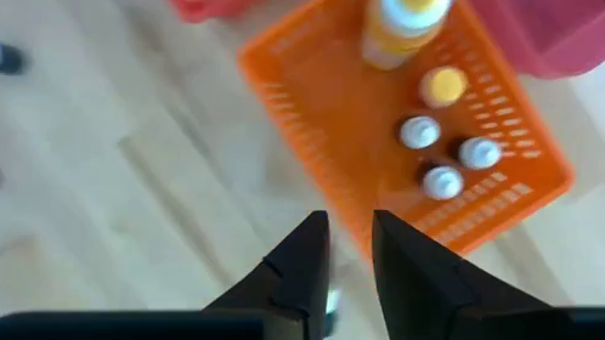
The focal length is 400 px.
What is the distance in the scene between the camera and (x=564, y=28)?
0.782 ft

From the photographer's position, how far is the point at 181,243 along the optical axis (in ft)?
0.898

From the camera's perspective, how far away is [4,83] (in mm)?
270

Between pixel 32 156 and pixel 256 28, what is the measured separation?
0.176 metres

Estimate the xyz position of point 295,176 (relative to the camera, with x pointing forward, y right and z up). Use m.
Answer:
(0.263, -0.004, -0.004)

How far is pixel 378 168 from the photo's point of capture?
25.6 cm

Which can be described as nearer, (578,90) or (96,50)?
(578,90)

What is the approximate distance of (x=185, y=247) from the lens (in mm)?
274

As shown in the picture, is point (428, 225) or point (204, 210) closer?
point (428, 225)

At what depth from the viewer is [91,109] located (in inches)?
10.55

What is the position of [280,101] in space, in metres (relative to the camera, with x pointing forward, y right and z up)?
(0.223, -0.012, 0.039)

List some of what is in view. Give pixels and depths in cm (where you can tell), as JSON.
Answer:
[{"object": "orange basket", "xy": [288, 102]}, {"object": "yellow squeeze bottle", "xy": [406, 3], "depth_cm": 15.0}]

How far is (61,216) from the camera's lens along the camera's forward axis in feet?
0.911

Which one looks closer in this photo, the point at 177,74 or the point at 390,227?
the point at 390,227

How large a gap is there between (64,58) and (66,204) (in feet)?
0.322

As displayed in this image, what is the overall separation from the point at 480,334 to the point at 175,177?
243mm

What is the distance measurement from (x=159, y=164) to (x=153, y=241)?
5.3 centimetres

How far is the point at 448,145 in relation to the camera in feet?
0.815
